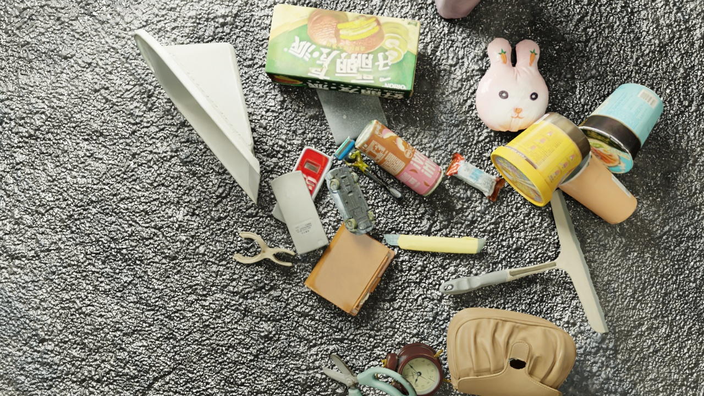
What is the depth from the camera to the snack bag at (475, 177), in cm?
86.2
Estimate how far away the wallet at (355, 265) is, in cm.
86.0
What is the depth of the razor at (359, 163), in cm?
85.9
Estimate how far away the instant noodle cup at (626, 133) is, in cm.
83.4
